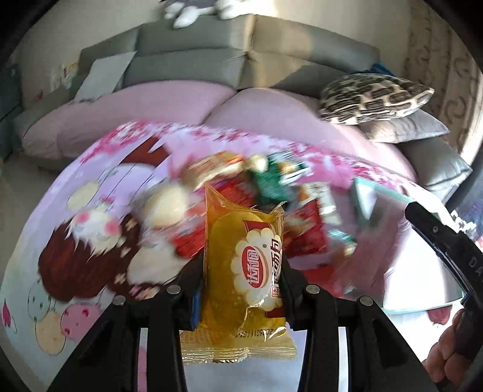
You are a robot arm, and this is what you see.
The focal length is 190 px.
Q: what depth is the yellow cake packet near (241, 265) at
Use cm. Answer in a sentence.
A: Seen from the camera, the yellow cake packet near (241, 265) lies at a depth of 8.2 cm.
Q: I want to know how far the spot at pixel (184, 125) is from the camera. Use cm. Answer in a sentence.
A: Seen from the camera, the spot at pixel (184, 125) lies at a depth of 39.7 cm.
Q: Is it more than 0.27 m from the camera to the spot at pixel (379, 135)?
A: yes
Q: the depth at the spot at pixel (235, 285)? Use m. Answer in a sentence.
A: Relative to the camera, the spot at pixel (235, 285) sits at a depth of 0.078 m.
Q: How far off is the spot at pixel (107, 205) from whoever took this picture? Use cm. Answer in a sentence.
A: From the lens, the spot at pixel (107, 205) is about 21.4 cm away.
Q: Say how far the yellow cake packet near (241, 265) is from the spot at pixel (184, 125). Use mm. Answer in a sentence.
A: The vector from the yellow cake packet near (241, 265) to the spot at pixel (184, 125) has a length of 409 mm.
